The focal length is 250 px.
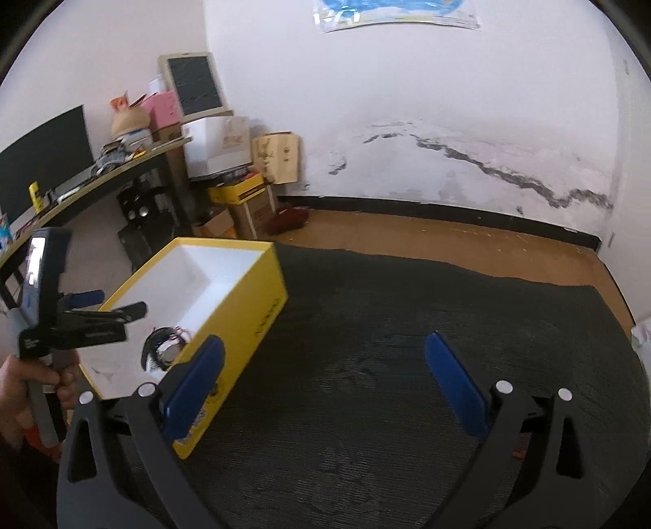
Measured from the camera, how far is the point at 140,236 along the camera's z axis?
0.951 meters

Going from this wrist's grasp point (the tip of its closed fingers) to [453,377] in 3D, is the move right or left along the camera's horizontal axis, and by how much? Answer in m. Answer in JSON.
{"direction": "right", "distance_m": 0.048}

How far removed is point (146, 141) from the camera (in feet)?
3.020

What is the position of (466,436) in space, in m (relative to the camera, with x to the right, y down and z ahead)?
(0.153, 0.185, 0.193)

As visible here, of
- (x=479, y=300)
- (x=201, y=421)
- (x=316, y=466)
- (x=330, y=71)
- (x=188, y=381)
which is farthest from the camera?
(x=330, y=71)

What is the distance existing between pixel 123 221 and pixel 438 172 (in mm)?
1895

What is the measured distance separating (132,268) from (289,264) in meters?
1.323

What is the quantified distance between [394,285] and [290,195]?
1.581 meters

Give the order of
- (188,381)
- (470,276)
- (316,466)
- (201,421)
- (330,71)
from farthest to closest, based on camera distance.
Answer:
1. (330,71)
2. (470,276)
3. (201,421)
4. (316,466)
5. (188,381)

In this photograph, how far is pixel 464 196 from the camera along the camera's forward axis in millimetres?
1322

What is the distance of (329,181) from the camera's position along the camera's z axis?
1641 millimetres

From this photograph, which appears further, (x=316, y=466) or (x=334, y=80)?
(x=334, y=80)

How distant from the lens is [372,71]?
1.096 meters

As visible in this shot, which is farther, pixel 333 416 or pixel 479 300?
pixel 479 300

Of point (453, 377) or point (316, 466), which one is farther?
point (316, 466)

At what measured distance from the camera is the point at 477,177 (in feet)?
4.001

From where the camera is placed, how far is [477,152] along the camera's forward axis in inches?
44.71

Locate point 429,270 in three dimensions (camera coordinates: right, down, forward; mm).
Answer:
(187, 7, 426)

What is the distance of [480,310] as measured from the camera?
331 mm

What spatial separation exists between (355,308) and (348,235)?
1.109m

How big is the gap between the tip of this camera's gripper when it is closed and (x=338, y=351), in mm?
206

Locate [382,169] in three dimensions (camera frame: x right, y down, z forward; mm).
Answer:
(349, -605, 1453)

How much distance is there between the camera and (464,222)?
140.0 cm

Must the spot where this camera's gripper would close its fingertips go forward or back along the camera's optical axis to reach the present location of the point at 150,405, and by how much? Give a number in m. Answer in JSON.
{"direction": "back", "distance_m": 0.074}

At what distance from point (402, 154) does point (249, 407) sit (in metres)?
1.479

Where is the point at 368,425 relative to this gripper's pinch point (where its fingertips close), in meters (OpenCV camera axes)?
(0.044, 0.137, 0.102)

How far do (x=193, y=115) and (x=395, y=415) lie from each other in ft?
6.079
